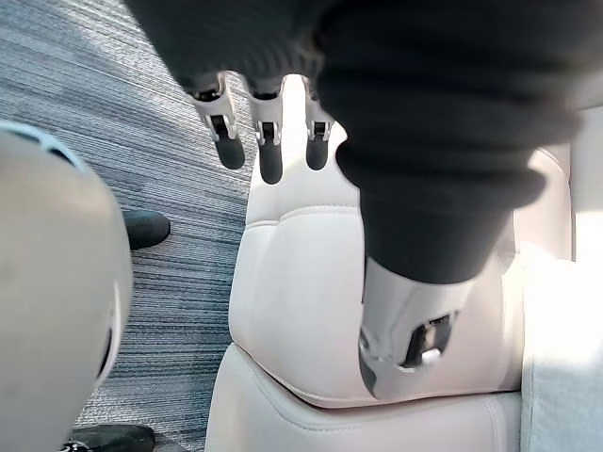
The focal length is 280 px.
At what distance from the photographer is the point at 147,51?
575 mm

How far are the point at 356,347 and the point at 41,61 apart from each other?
68.3cm

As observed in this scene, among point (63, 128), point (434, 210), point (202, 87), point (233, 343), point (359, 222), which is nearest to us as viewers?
point (434, 210)

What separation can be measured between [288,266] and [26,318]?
0.659 feet

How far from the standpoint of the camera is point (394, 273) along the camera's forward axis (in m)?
0.075

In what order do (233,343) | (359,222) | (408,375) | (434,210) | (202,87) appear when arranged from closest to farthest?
1. (434,210)
2. (408,375)
3. (202,87)
4. (359,222)
5. (233,343)

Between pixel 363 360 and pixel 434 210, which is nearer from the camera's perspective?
pixel 434 210

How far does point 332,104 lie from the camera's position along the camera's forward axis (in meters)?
0.062

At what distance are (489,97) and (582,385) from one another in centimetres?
45.0

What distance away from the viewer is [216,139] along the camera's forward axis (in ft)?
0.498

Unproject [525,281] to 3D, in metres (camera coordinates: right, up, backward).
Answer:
(0.298, -0.065, -0.394)

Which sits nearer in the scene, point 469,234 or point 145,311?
point 469,234

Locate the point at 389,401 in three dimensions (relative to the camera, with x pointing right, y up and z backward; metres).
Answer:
(0.077, -0.161, -0.274)

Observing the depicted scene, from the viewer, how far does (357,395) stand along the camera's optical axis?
10.16 inches

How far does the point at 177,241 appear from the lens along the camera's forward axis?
0.566m

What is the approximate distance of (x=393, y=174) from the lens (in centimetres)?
6.2

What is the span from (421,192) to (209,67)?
0.221 ft

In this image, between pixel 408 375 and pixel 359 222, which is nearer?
pixel 408 375

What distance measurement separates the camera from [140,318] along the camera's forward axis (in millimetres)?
522

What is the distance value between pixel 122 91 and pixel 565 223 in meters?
0.888

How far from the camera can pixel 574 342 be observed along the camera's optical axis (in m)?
0.343

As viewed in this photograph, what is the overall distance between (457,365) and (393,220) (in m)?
0.332

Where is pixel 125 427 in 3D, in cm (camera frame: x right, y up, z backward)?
(-31.1, -33.0, -48.4)
